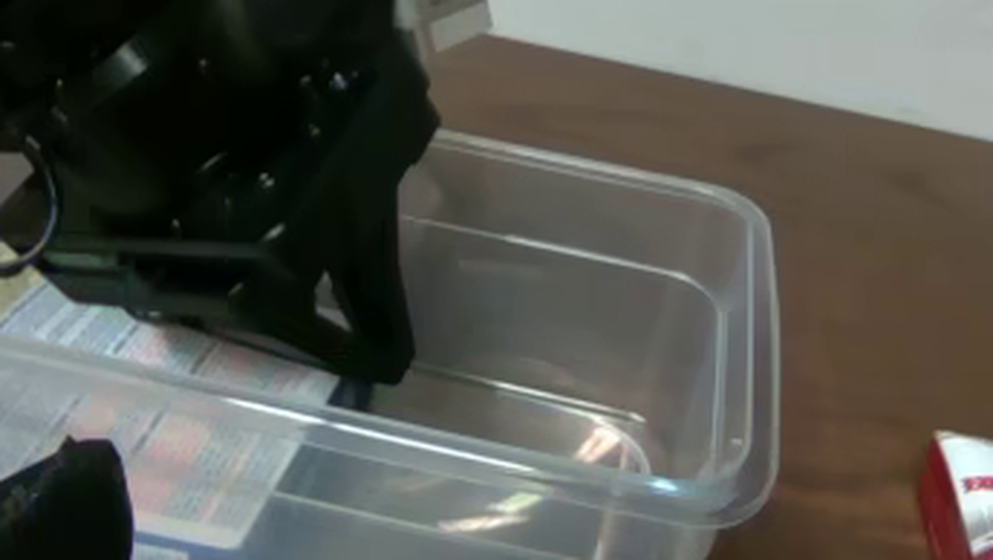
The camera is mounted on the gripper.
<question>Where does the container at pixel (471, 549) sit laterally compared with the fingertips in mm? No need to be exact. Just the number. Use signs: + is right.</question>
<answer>-28</answer>
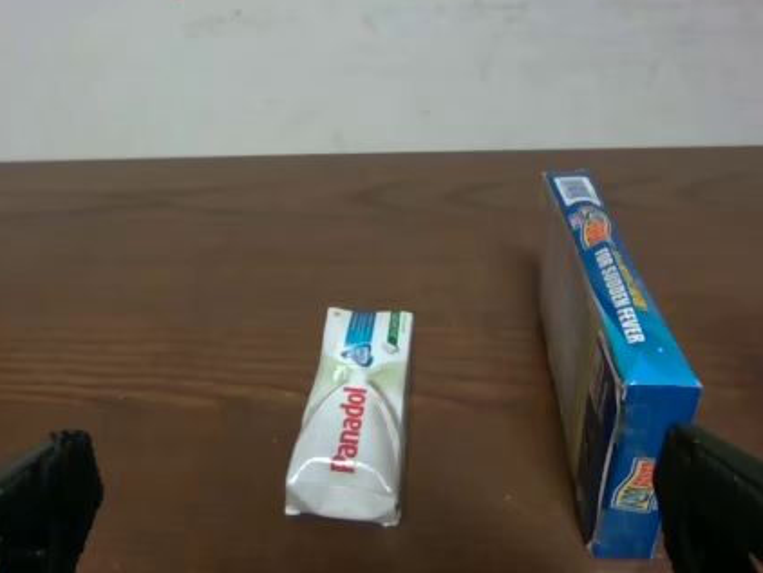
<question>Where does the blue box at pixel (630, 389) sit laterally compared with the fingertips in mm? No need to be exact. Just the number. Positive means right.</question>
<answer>89</answer>
